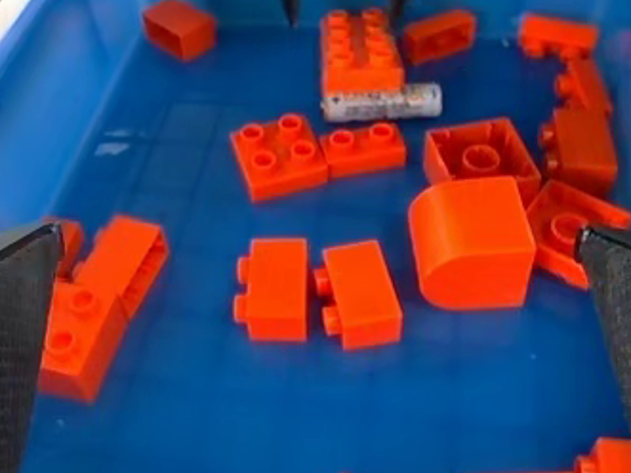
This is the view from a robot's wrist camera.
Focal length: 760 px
Based on this photo, what's the distance between the spot at 250,128 and the spot at 357,329 (m)?
=> roughly 0.095 m
What is the depth value of the spot at 250,128 (m)?
=> Depth: 0.280 m.
Tell me the distance between the camera and the spot at 103,132. (Unit: m)
=> It's about 0.298 m away.
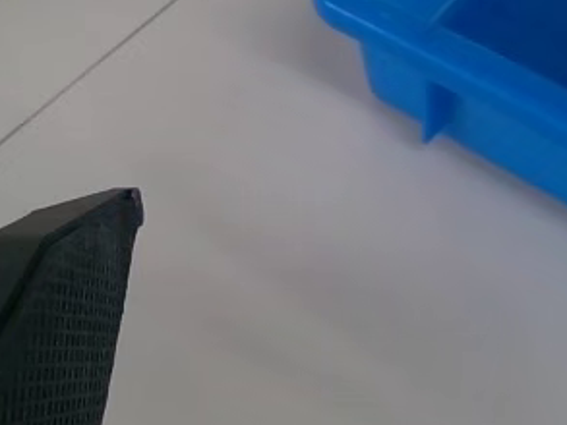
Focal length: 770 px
Based on this photo, what's the distance between the spot at 22,172 and the spot at 26,132 (m)?
=> roughly 0.017 m
What is the depth value of the spot at 312,331 (m)?
=> Depth: 0.221 m.
Tell me the distance between the camera and the spot at 26,132. (Unit: m)
=> It's about 0.283 m away.
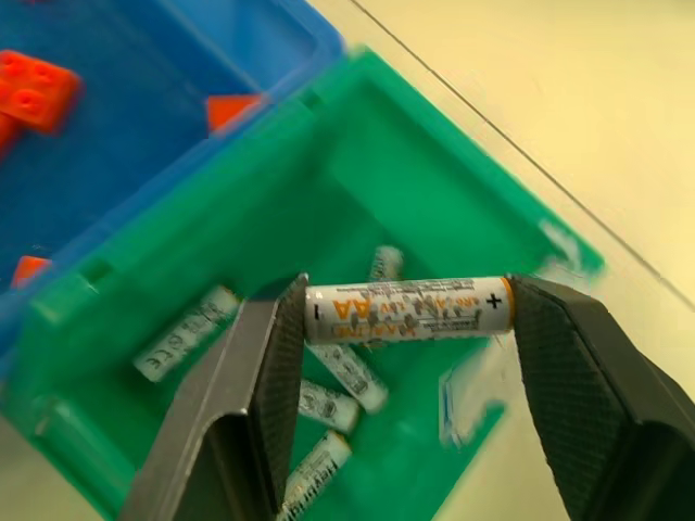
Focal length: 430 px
Based on this photo, what's the distance between the spot at 387,376 and the spot at 329,395 (m)?
=> roughly 0.029 m
What is the depth value of the spot at 387,376 (m)?
=> Depth: 0.205 m.
Tell me the distance between the camera and the spot at 346,378. (Unit: m)
=> It's about 0.198 m away.
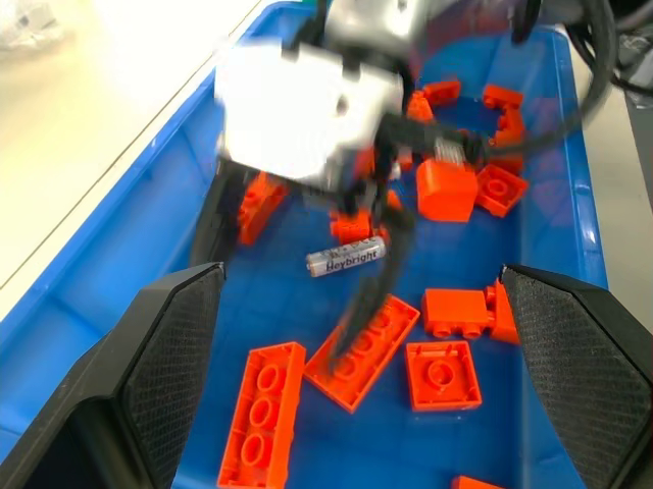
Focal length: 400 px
Based on this photo, what's the distance between the spot at 462,93 and the spot at 486,26 (m)?
=> roughly 0.152 m
What is the depth value of the spot at 123,130 (m)?
=> Depth: 0.329 m.
Tell me the distance between the camera and the spot at 462,93. (Unit: m)
=> It's about 0.329 m away.
